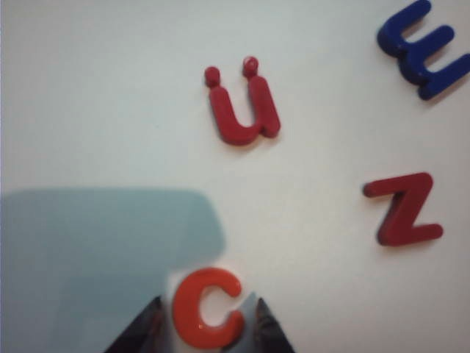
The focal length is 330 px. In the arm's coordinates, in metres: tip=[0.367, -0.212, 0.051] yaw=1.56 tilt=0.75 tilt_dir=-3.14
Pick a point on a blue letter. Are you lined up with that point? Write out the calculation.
Blue letter: pixel (425, 52)
Going straight down, the gripper lands at: (212, 304)
Gap right in the image ≈ 0.074 m
Gap up in the image ≈ 0.089 m
Image right, in the arm's axes = (cos(yaw), sin(yaw)) = (cos(1.56), sin(1.56)) = (0.011, 1.000)
Image up, in the arm's axes = (-sin(yaw), cos(yaw)) = (-1.000, 0.011)
Move = gap right × image right + gap up × image up = 0.074 × (0.011, 1.000) + 0.089 × (-1.000, 0.011) = (-0.088, 0.075) m
Goal = tip + move = (0.367, -0.212) + (-0.088, 0.075) = (0.279, -0.137) m
Distance to move = √((-0.088)² + 0.075²) = 0.116 m
Lined up (within 0.02 m)? 0.116 ≥ 0.02, so no
